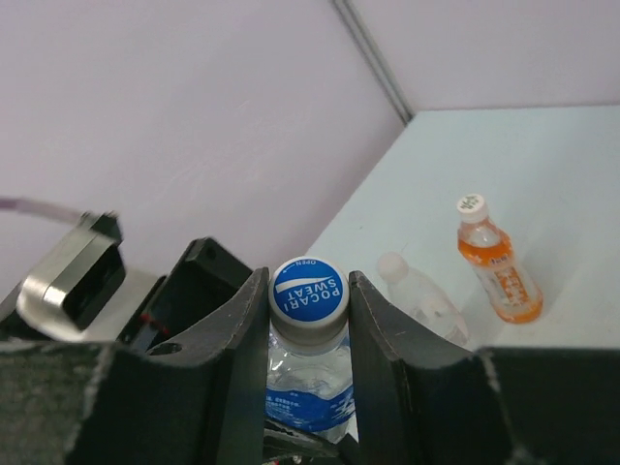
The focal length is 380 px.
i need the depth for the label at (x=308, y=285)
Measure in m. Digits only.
0.131
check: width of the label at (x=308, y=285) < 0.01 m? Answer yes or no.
no
